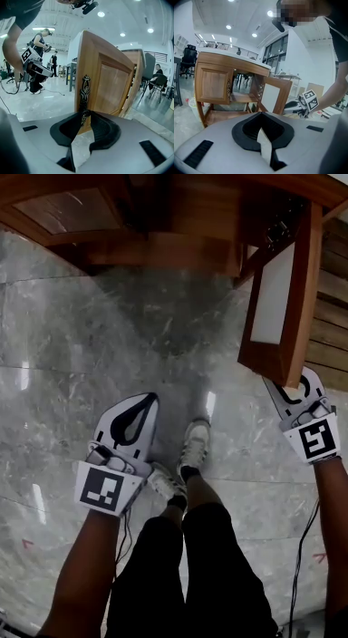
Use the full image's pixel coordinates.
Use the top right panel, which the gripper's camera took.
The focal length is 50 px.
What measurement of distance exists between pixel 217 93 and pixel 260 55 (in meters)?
6.262

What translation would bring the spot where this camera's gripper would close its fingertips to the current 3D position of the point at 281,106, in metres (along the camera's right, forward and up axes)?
(0.097, 0.127, -0.046)

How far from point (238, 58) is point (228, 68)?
0.102m

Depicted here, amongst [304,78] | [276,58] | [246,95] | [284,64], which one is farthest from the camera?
[276,58]

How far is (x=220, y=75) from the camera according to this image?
29.4 cm

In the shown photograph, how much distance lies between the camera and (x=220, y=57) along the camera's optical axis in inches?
10.32

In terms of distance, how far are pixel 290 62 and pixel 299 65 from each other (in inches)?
24.24

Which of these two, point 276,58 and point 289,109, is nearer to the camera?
point 289,109

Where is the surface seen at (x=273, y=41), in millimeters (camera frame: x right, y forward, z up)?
(1251, 3932, 4508)

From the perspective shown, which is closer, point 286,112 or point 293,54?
point 286,112

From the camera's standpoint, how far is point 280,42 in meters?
3.516

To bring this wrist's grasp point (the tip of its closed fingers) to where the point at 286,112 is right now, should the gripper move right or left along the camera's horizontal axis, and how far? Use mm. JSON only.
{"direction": "right", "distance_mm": 123}

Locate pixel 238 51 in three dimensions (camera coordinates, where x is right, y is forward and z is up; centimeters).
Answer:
(-28.4, 54.8, 44.9)

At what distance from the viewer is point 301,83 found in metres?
1.836

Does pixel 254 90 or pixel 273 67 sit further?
pixel 273 67

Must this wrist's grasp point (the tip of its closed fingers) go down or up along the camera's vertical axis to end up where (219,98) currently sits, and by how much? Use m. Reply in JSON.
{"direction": "down", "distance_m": 0.037}

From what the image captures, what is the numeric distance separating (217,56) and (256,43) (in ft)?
23.362

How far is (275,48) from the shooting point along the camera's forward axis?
156.22 inches

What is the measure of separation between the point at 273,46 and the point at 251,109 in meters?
5.641

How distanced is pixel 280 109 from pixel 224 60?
45.6 cm

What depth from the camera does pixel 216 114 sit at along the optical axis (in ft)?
1.509

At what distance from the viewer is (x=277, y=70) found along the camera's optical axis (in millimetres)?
3546

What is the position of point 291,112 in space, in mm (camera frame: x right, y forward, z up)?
(149, 219, -128)

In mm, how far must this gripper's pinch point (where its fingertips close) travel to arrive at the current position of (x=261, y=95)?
361

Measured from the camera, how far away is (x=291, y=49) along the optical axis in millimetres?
2281

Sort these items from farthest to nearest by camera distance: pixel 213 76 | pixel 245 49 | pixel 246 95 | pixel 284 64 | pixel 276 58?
pixel 245 49
pixel 276 58
pixel 284 64
pixel 246 95
pixel 213 76

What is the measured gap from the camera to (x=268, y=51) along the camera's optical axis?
477.5 centimetres
